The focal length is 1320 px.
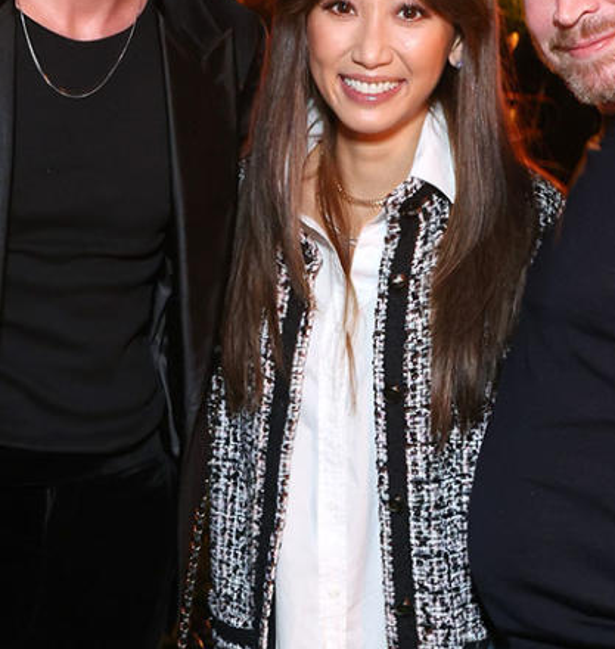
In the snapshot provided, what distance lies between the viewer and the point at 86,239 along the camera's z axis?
2.27 m

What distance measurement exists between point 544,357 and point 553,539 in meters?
0.25

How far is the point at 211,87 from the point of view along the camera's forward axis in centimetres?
243

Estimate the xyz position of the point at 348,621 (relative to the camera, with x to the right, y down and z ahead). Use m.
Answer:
(0.07, 0.50, 2.21)

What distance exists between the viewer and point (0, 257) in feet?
6.98

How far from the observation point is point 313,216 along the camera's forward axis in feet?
7.58

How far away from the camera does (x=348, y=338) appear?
219 centimetres

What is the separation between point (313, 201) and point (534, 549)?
0.78m

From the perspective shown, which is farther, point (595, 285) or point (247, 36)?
point (247, 36)

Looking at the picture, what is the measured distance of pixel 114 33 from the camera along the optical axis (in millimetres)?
2355

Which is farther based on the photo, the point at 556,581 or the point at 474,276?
the point at 474,276

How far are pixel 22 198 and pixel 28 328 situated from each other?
0.72 ft

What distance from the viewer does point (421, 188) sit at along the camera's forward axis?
224 centimetres

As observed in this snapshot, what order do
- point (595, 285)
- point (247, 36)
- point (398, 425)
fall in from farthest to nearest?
point (247, 36)
point (398, 425)
point (595, 285)

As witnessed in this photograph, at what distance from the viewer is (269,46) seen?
2.44m

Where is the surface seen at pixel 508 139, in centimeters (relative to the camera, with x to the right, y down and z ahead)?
(35, -33, 231)

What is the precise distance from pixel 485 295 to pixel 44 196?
2.47 ft

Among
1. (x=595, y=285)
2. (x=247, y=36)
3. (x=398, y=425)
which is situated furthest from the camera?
(x=247, y=36)

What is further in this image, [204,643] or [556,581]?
[204,643]

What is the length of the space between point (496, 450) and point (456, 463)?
226mm

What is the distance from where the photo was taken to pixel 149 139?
232 centimetres

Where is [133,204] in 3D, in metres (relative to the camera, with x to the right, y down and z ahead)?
(-0.30, -0.21, 2.28)

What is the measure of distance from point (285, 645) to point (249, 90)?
107 cm
